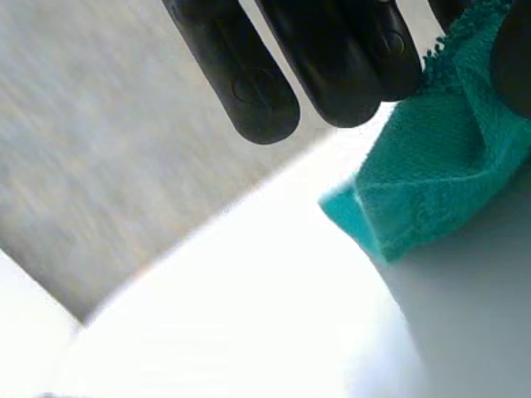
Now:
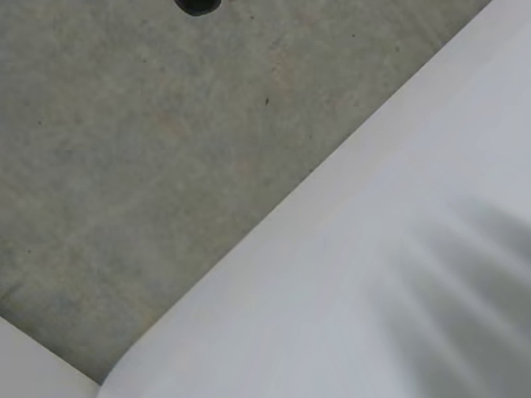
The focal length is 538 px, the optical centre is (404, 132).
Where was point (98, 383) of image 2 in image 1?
[80, 321]
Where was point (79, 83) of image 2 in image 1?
[103, 1]
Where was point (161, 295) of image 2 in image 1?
[158, 238]
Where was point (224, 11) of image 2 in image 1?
out of view
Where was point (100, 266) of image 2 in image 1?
[98, 198]
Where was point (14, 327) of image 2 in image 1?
[0, 249]
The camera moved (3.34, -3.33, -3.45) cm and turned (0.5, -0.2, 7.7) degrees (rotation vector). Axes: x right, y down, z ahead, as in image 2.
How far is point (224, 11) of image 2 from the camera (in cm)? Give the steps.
Same point in image 1: out of view, so can't triangulate
Estimated depth ≈ 60.3 cm
